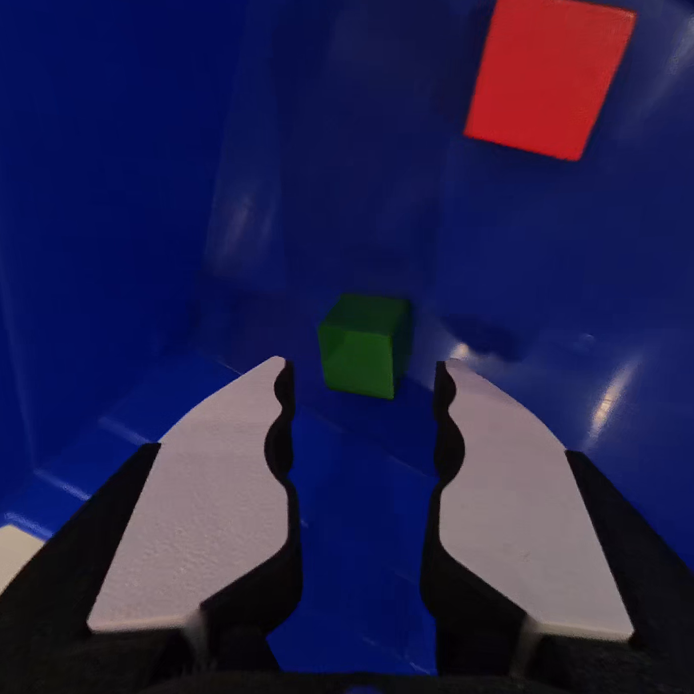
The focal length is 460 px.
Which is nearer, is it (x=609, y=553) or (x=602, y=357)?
(x=609, y=553)

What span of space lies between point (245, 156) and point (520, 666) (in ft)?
0.50

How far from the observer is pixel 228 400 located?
0.11 meters

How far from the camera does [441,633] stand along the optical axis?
15.8 centimetres

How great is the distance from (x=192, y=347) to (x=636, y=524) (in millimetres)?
180

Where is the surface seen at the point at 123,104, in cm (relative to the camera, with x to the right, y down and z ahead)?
(-5.0, -5.4, 11.3)

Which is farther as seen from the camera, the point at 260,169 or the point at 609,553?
the point at 260,169

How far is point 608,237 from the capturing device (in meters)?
0.13

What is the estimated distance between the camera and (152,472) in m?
0.09

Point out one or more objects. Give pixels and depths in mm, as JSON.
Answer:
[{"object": "green cube", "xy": [361, 346], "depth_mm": 147}]

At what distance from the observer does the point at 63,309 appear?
5.04 inches

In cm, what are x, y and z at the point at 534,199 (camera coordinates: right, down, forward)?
(5.3, -4.1, 13.2)

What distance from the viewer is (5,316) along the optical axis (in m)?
0.11

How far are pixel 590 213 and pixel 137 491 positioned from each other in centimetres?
13.1

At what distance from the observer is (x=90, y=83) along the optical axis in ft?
0.34

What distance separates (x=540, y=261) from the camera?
14.1cm

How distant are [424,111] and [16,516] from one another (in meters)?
0.17
